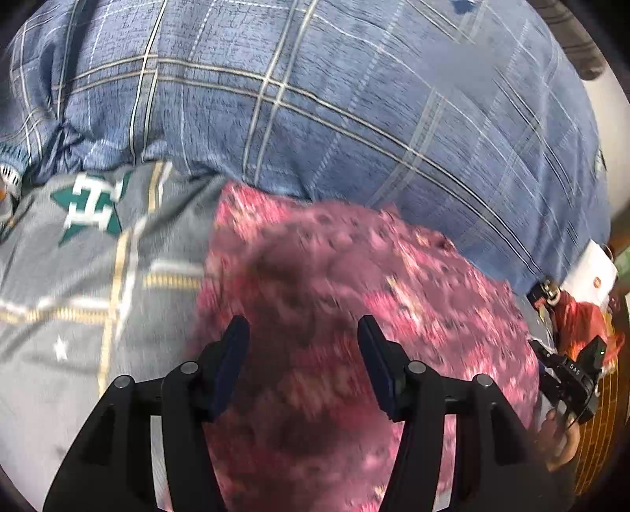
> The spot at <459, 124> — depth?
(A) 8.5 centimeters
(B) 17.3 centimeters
(B) 17.3 centimeters
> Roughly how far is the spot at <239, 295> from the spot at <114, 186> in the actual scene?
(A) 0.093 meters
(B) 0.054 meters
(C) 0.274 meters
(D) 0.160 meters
(D) 0.160 meters
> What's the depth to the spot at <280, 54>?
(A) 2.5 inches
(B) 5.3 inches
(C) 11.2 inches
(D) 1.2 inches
(B) 5.3 inches
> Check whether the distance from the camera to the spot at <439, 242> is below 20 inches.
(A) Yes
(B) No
(A) Yes
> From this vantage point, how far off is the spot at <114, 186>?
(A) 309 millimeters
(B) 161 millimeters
(B) 161 millimeters
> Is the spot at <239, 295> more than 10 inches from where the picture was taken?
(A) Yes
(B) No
(B) No
